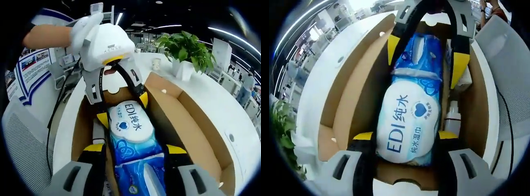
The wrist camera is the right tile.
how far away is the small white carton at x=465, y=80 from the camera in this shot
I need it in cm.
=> 10.4 cm or so.
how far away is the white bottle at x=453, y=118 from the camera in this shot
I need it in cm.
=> 11.9 cm or so.
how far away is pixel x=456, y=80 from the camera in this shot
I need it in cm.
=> 8.8 cm or so.
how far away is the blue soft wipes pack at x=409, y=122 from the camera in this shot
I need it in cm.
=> 9.7 cm or so.
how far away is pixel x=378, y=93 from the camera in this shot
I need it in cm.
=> 12.7 cm or so.
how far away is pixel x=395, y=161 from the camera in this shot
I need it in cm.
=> 7.6 cm or so.
